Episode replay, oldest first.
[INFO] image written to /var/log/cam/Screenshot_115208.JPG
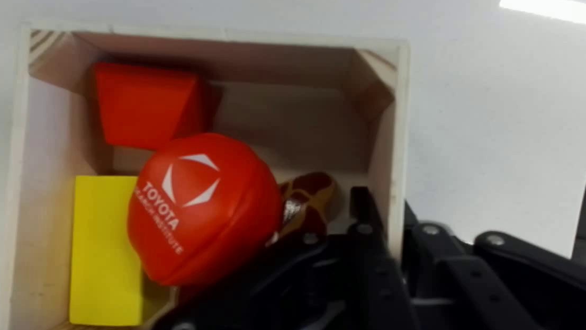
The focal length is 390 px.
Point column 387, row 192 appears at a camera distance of 13.4 cm.
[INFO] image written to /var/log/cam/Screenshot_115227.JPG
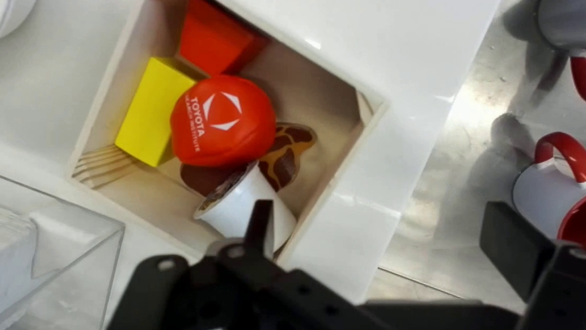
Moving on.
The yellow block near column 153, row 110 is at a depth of 24.8 cm.
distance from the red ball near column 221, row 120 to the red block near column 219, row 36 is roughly 5.4 cm
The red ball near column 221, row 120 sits 22.1 cm from the camera.
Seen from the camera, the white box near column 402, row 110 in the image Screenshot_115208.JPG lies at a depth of 12.9 cm.
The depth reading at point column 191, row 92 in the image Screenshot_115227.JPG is 22.5 cm.
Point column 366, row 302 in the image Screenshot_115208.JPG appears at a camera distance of 8.6 cm.
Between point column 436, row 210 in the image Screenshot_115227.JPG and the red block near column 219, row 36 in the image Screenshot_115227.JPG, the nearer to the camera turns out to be the red block near column 219, row 36 in the image Screenshot_115227.JPG.
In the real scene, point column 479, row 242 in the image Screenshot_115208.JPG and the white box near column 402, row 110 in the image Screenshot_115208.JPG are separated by 4.8 cm, point to point.
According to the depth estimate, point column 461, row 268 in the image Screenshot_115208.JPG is 9.7 cm from the camera.
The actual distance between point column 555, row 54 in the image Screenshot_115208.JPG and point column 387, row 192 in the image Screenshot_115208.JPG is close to 12.0 cm.
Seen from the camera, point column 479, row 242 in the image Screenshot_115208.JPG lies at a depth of 11.7 cm.
